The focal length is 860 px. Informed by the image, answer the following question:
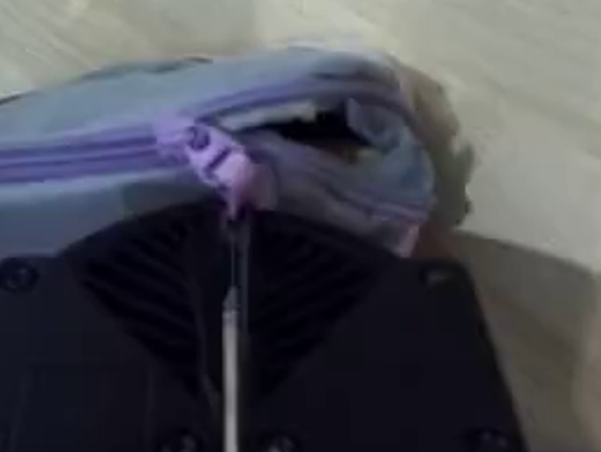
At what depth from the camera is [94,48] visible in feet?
1.11

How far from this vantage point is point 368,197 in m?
0.22

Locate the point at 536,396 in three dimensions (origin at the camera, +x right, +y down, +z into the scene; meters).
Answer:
(0.065, 0.047, 0.249)

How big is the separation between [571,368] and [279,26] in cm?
14.3

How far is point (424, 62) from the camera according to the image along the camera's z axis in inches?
10.57

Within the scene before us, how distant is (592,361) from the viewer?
24.2cm

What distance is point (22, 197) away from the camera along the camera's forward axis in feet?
0.71

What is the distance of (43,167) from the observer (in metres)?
0.21

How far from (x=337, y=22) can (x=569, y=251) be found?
0.10 m

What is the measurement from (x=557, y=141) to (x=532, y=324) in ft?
0.17

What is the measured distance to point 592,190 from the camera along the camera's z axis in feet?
0.80

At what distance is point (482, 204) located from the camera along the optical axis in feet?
0.85

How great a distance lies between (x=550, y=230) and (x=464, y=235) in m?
0.03

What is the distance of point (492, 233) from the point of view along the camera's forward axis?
256 mm

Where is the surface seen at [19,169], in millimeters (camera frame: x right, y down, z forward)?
(-72, -14, 214)

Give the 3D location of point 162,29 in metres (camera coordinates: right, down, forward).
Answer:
(-0.053, -0.076, 0.321)
